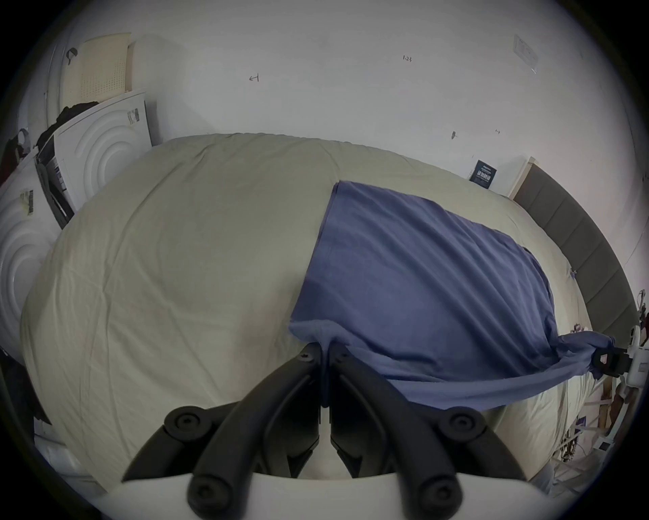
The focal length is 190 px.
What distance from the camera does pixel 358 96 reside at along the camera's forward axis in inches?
25.07

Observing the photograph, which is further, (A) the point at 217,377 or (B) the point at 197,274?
(B) the point at 197,274

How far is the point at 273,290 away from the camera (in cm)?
22.0

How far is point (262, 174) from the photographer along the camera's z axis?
1.321 ft

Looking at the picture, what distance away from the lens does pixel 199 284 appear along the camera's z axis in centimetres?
20.7

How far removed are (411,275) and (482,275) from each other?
154 mm

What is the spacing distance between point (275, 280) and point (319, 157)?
44.4 centimetres

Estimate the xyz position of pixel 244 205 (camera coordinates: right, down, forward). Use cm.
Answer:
(-14.3, -9.9, 31.8)

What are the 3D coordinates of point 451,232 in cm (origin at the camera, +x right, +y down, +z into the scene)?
(24.7, -5.4, 31.9)

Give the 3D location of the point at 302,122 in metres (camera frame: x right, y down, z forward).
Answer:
(-0.104, -0.638, 0.737)

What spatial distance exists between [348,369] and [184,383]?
0.588ft

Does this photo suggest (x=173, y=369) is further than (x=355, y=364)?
Yes

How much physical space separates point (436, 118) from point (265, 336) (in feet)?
3.535

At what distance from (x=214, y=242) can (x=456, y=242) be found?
41.3 cm

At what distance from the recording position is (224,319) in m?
0.187

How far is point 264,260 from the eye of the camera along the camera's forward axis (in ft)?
0.807

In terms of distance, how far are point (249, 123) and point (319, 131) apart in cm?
34.8

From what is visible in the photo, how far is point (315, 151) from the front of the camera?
1.845 ft

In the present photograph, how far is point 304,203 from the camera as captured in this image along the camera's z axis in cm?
34.2

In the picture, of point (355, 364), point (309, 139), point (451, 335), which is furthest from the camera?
point (309, 139)

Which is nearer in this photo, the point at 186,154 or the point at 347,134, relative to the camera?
the point at 186,154

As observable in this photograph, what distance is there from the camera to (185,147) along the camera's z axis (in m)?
0.540

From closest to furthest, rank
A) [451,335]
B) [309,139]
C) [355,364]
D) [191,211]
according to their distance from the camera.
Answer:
[355,364]
[451,335]
[191,211]
[309,139]
